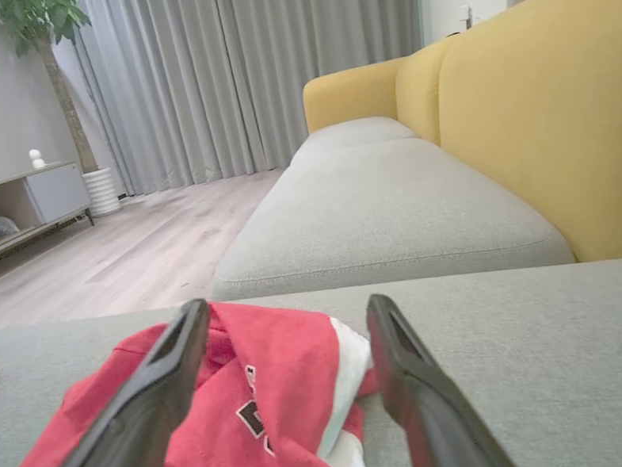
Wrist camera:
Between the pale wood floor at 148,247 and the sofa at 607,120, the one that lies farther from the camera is the pale wood floor.
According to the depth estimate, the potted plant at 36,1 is two hundred seventy-five centimetres from the camera.
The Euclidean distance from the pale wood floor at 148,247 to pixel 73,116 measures one hundred seventy-one centimetres.
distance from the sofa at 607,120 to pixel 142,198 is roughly three hundred sixty-six centimetres
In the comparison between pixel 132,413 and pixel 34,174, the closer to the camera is pixel 132,413.
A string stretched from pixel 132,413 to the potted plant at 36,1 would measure three hundred sixty-eight centimetres.
